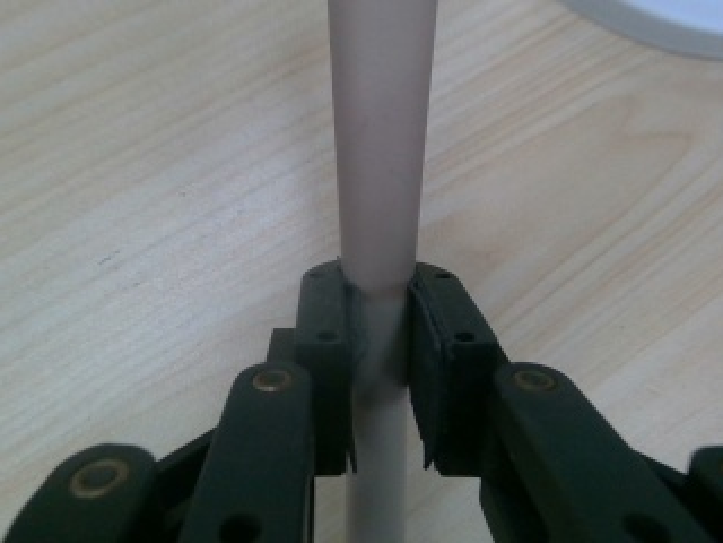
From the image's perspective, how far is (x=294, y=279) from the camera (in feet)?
0.48

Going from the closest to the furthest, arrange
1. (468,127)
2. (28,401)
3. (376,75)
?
(376,75), (28,401), (468,127)

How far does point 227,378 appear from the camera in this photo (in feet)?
0.46

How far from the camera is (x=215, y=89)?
0.15m

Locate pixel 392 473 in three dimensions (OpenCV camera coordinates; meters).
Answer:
(0.007, 0.048, 0.116)

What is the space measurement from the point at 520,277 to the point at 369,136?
0.320 feet

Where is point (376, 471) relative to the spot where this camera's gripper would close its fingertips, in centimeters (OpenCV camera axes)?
(0.1, 3.9, 0.1)

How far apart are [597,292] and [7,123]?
189mm

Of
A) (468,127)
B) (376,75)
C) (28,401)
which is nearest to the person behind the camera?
(376,75)

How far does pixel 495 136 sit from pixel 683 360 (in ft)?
0.31

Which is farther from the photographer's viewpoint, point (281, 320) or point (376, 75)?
point (281, 320)

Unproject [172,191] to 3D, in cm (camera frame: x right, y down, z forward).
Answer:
(-5.6, -2.4, 14.3)

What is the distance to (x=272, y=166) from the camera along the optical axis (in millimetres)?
148

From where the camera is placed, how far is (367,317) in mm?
97

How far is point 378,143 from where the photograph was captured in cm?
7.8

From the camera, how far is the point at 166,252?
141 millimetres

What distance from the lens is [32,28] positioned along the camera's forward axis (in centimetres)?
14.1

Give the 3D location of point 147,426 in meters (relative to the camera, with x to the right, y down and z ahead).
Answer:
(-0.061, 0.044, 0.136)

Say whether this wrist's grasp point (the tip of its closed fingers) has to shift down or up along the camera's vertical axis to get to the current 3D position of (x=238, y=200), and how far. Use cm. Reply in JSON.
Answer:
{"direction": "up", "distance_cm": 2.9}

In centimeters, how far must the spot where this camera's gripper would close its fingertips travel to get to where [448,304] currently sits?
2.7

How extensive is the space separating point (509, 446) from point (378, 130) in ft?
0.16

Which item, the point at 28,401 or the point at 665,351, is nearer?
the point at 28,401

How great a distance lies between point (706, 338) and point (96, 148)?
20.2 centimetres

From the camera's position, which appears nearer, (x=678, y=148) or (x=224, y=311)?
(x=224, y=311)

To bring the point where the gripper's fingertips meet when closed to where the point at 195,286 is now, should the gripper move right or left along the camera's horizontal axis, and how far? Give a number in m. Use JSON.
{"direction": "left", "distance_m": 0.051}

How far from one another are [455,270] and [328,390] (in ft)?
0.29

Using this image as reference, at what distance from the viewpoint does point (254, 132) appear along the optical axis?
0.15 metres
